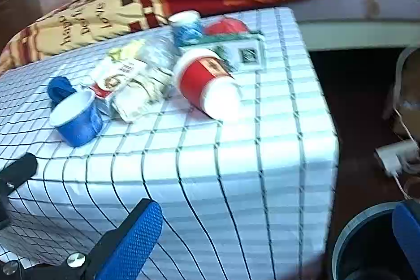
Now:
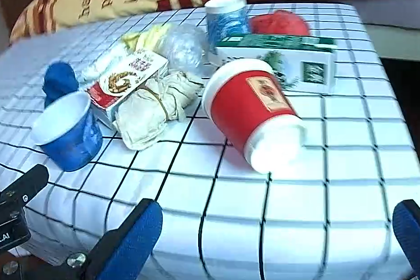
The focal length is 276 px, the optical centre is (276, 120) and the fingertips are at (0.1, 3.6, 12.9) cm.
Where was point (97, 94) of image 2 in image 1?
[97, 90]
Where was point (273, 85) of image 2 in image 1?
[217, 63]
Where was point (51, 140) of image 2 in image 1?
[68, 121]
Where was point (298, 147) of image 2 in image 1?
[237, 99]
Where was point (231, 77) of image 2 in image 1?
[190, 63]
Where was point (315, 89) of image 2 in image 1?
[251, 67]
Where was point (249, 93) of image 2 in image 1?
[201, 68]
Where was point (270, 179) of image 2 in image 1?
[221, 123]
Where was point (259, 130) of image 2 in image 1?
[207, 86]
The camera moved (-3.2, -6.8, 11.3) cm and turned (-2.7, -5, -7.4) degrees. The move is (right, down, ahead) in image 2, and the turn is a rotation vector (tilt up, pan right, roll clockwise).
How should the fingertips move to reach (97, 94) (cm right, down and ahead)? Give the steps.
Same point in image 1: (97, 90)
Lens distortion: too large to triangulate
Depth: about 26.7 cm
Right of the camera: about -20.6 cm
Down from the camera: about -3.0 cm
From the fingertips = (right, down, depth) - fingertips = (-20.6, -3.0, 26.7) - (0.1, 3.6, 12.9) = (-20.7, -6.6, 13.8) cm
Would closing now pinch that exact spot? no
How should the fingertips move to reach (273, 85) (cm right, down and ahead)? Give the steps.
Same point in image 1: (217, 63)
Lens distortion: too large to triangulate
Depth: about 22.7 cm
Right of the camera = (x - centre x) * depth / focal length = (273 - 276) * 22.7 / 276 = -0.2 cm
Down from the camera = (y - centre y) * depth / focal length = (85 - 120) * 22.7 / 276 = -2.9 cm
From the fingertips = (right, down, depth) - fingertips = (-0.2, -2.9, 22.7) - (0.1, 3.6, 12.9) = (-0.3, -6.5, 9.8) cm
Would closing now pinch that exact spot? no
